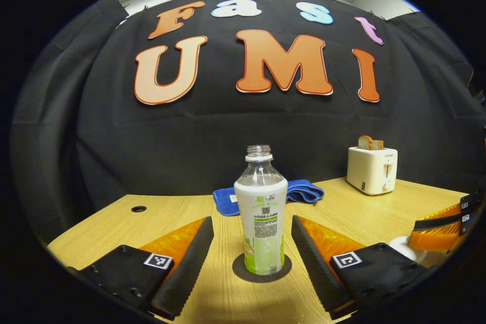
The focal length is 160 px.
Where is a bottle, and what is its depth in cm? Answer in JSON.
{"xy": [261, 184], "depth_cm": 13.8}
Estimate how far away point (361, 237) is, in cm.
20.9
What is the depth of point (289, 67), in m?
0.448
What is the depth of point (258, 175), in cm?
14.4
